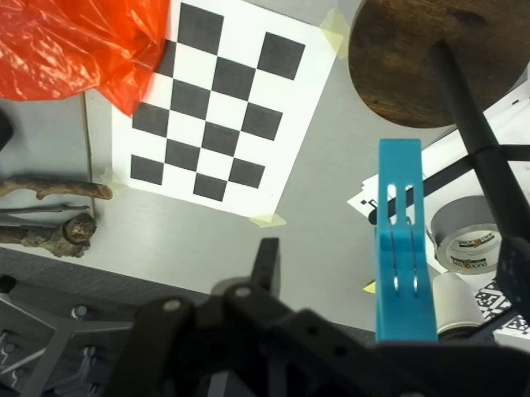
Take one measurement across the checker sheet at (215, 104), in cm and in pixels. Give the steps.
Real size ≈ 17.4 cm
Endpoints: (153, 80), (303, 138)
Size in pixels = √((303 - 153)² + (138 - 80)²) = 161 px
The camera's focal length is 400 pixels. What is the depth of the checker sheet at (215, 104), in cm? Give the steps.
Depth = focal length · real size / size in pixels = 400 · 17.4 / 161 = 43.2 cm
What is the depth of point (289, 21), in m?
0.380
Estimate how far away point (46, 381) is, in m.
1.837
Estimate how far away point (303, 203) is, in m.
0.542
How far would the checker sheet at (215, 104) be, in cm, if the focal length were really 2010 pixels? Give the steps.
Depth = focal length · real size / size in pixels = 2010 · 17.4 / 161 = 217.2 cm
